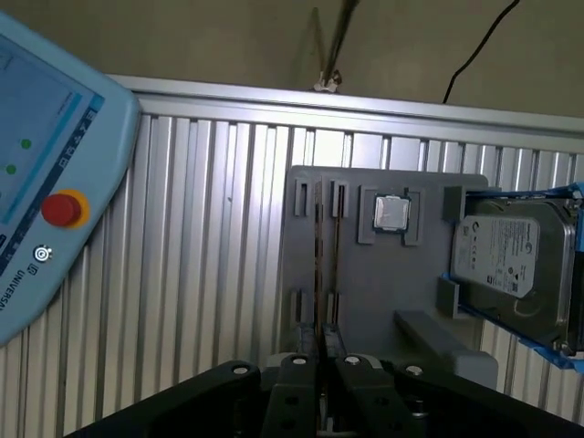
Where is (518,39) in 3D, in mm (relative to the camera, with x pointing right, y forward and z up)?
(685, 1080, 555)

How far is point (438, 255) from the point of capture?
368mm

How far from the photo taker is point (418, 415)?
10.8 centimetres

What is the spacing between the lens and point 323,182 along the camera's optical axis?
1.181 feet

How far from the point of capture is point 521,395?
1.268ft

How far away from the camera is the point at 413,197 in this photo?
14.00 inches

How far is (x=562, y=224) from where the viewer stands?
227 mm

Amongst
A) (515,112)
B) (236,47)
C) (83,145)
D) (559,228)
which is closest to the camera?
(559,228)

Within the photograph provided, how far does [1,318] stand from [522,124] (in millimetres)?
549

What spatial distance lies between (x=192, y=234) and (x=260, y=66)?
30.70 inches

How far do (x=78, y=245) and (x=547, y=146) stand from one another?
48.0 centimetres

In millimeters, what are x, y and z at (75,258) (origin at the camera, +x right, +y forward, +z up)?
(-208, 343, -34)

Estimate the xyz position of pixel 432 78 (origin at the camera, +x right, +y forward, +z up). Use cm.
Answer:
(41.0, 105.4, 42.6)

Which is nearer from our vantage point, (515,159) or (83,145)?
(83,145)

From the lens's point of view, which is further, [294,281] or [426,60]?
[426,60]

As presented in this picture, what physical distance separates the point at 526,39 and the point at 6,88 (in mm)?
1302

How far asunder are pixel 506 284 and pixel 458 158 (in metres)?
0.15

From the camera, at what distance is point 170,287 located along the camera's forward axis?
14.55 inches

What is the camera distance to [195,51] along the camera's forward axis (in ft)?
3.27

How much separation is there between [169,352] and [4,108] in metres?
0.28

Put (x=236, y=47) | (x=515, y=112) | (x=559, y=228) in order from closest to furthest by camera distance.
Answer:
(x=559, y=228)
(x=515, y=112)
(x=236, y=47)

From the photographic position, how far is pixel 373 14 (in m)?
1.07
